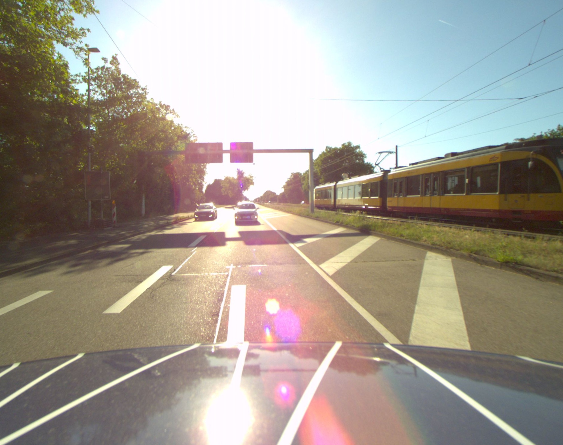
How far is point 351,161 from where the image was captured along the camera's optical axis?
260 feet

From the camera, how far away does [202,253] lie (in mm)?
8825

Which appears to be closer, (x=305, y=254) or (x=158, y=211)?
(x=305, y=254)

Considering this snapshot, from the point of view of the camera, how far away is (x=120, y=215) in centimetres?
1900

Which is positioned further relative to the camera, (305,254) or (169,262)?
(305,254)

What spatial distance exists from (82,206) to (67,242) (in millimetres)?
5655

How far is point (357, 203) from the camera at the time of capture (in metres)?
28.1

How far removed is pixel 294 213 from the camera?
1197 inches

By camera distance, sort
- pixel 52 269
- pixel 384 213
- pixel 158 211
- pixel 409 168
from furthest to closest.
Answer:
1. pixel 158 211
2. pixel 384 213
3. pixel 409 168
4. pixel 52 269

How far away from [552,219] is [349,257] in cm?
824

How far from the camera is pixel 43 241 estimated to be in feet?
34.0

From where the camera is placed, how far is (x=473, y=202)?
47.4 ft

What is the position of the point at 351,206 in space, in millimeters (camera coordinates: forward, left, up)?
(29435, -6932, 1712)

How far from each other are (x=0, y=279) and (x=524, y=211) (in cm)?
1705

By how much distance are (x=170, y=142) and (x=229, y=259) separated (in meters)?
23.7

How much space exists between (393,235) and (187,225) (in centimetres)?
1365

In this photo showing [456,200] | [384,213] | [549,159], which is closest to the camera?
[549,159]

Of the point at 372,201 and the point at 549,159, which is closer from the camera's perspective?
the point at 549,159

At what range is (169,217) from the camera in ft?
87.1

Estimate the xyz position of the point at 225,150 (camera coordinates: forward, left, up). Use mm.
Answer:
(24465, 5278, 6656)

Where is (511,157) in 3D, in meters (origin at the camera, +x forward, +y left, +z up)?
(12.52, -9.29, 2.74)

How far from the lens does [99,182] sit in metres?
14.0

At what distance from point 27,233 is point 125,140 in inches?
343
